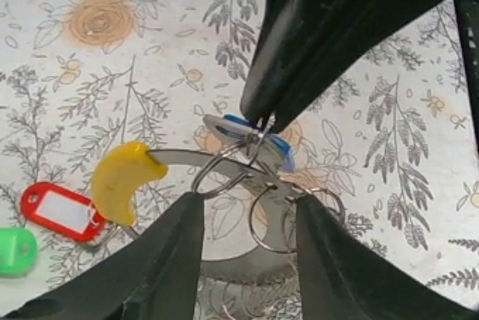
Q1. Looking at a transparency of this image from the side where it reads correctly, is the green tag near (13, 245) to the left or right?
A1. left

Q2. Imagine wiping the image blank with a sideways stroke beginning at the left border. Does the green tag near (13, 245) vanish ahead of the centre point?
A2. yes

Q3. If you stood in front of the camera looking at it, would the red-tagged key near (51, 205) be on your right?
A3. yes

